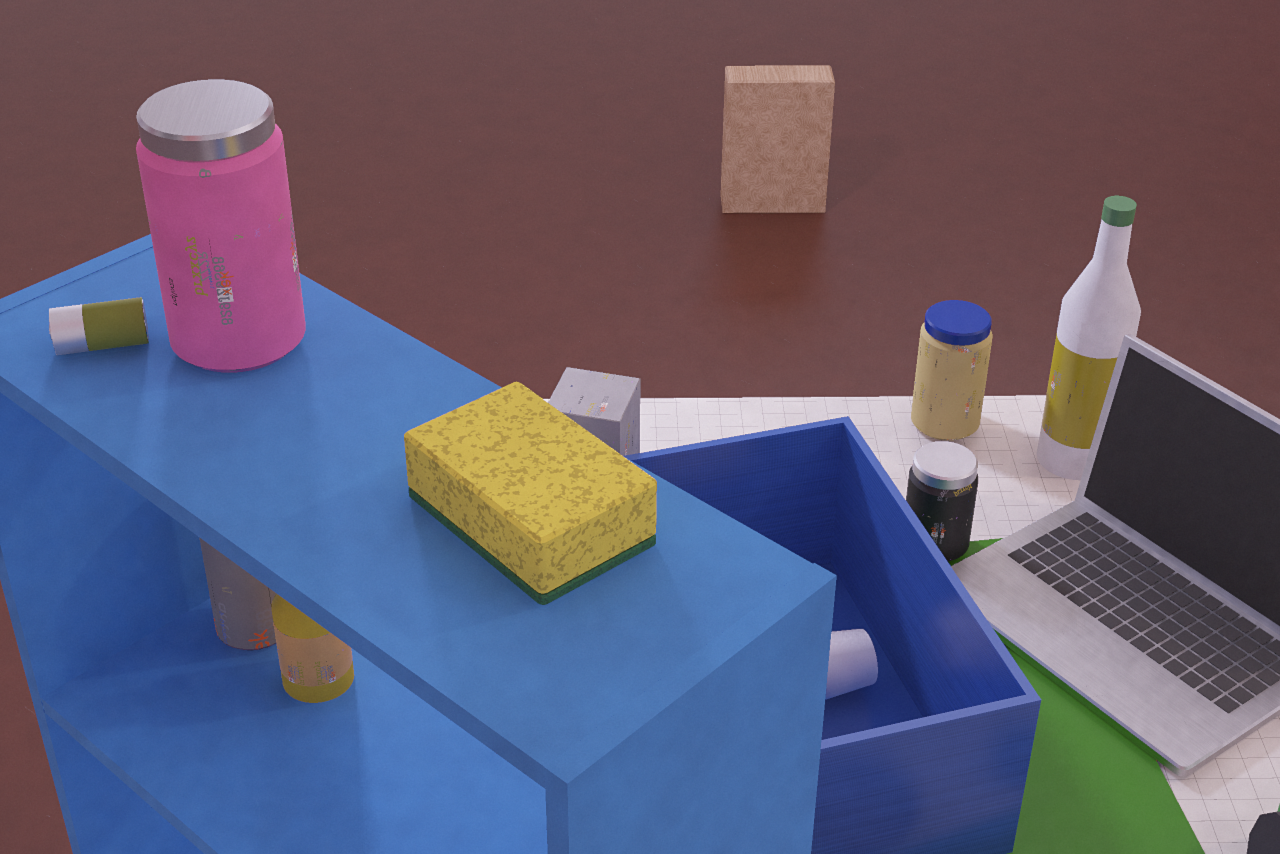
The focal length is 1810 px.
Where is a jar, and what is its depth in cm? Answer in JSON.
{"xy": [221, 224], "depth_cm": 92.8}
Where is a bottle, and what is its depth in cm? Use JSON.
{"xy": [1089, 345], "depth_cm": 176.3}
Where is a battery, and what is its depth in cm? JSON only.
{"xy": [98, 326], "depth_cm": 98.9}
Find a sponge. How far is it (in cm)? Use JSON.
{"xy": [531, 491], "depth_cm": 84.0}
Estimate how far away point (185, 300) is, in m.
0.959
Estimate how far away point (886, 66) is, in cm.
442.3
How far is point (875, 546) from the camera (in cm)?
161.5
